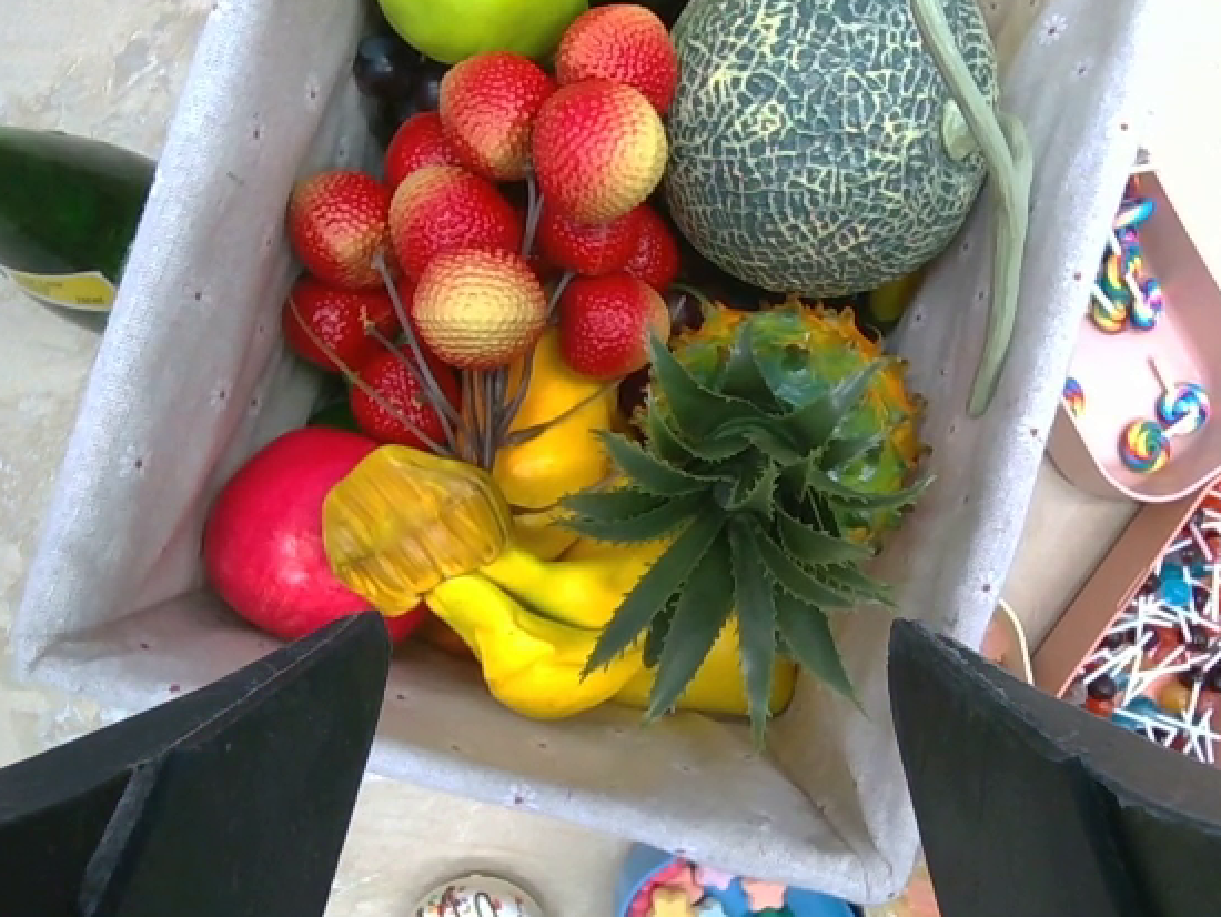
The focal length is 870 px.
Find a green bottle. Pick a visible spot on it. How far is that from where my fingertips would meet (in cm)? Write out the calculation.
Where the fingertips would meet: pixel (634, 636), depth ≈ 14.8 cm
Green bottle: pixel (49, 198), depth ≈ 25.7 cm
Ahead = object depth - fingertip depth = 25.7 - 14.8 = 10.9 cm
Right of the fingertips ≈ -18.2 cm
Down from the fingertips ≈ -11.3 cm
Straight-line distance = sqrt(ahead^2 + right^2 + down^2) = sqrt(10.9^2 + (-18.2)^2 + (-11.3)^2) = 24.0 cm
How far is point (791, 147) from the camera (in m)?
0.256
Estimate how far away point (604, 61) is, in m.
0.246
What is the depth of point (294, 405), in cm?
32.8
